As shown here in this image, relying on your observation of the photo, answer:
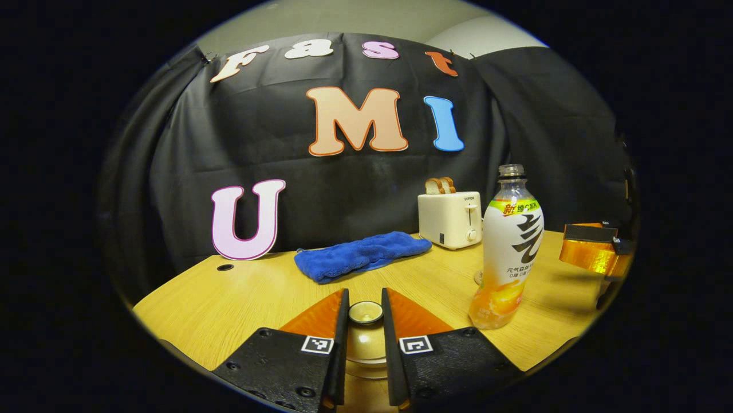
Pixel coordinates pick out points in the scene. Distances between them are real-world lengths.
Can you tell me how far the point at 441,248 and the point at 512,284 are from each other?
368mm

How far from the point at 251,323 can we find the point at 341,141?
625 millimetres

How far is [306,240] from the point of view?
0.623 metres

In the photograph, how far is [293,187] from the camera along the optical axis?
1.941ft

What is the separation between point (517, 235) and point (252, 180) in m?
0.698

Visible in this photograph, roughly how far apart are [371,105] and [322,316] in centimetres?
73.8

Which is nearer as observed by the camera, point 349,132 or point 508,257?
point 508,257

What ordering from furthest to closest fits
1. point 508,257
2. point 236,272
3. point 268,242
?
point 268,242 → point 236,272 → point 508,257

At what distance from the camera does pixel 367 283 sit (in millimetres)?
319

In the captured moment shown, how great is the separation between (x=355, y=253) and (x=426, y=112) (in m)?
0.692

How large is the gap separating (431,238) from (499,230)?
0.419 meters

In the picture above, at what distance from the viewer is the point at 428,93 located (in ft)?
2.107

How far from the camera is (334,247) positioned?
444mm

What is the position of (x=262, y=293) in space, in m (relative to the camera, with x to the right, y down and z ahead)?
(-0.197, 0.181, 0.276)

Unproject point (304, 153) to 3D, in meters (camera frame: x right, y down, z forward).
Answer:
(-0.212, -0.220, 0.583)

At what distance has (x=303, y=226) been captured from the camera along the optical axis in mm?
616

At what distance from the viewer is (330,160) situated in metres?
0.603

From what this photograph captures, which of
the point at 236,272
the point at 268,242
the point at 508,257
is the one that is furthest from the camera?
the point at 268,242

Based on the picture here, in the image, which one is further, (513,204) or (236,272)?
(236,272)

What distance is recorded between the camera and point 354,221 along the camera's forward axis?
25.67 inches

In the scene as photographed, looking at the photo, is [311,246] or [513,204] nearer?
[513,204]

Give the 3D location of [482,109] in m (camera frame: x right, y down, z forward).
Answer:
(0.564, -0.549, 0.625)

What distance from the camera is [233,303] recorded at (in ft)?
0.716
